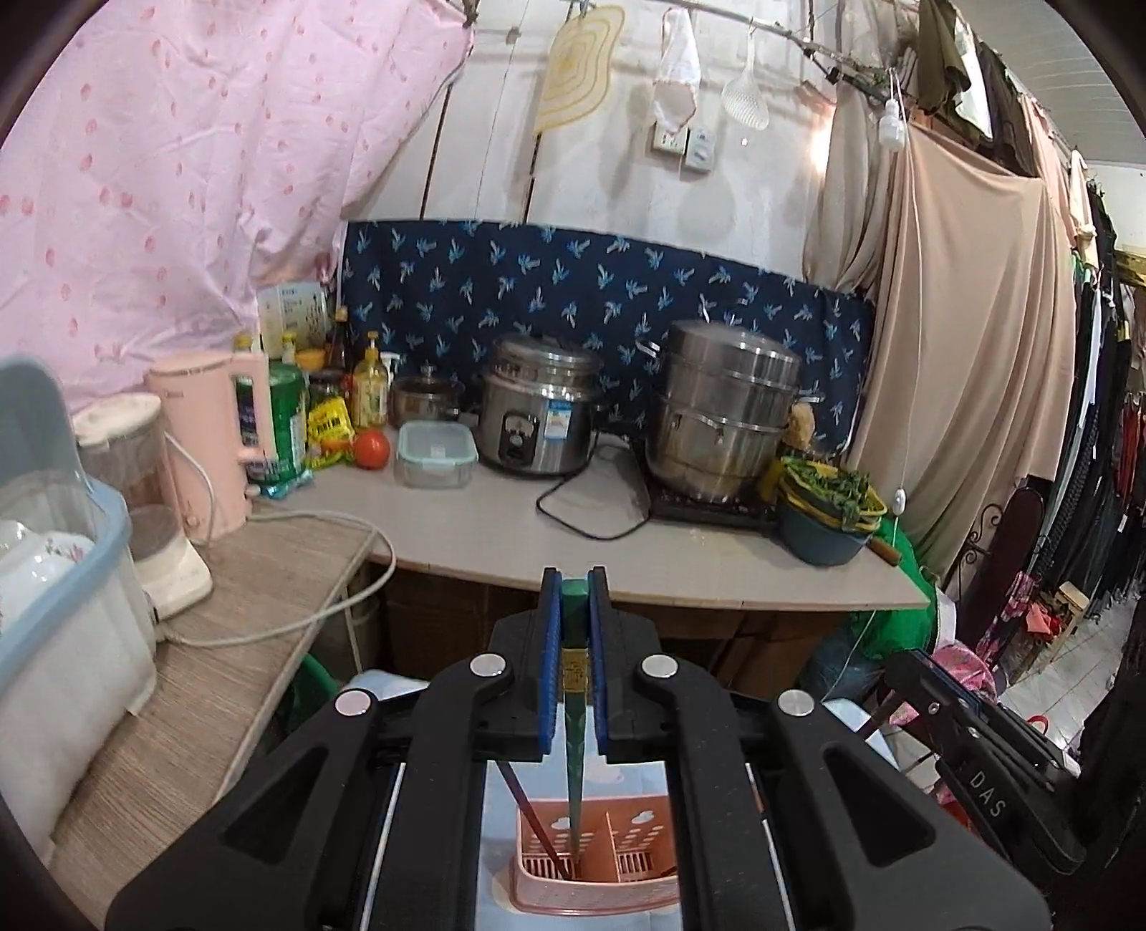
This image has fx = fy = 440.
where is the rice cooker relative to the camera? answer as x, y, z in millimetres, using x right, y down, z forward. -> (-65, -77, 828)
